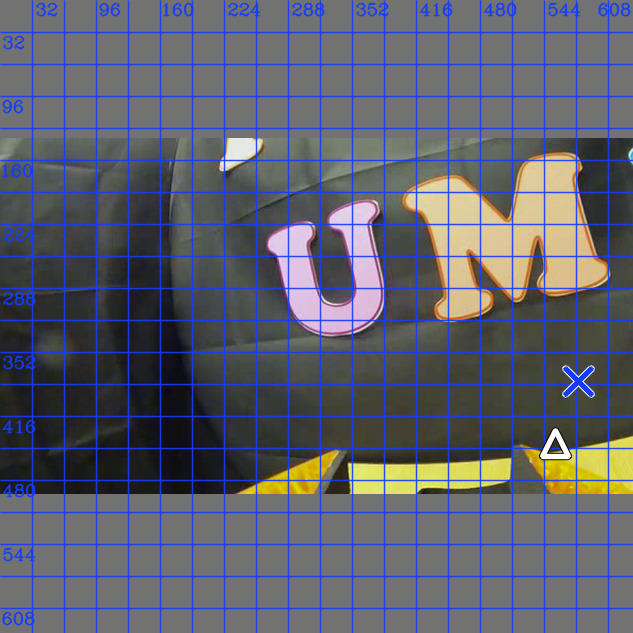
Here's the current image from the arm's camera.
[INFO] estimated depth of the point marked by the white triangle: 55.9 cm
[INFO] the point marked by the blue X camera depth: 53.0 cm
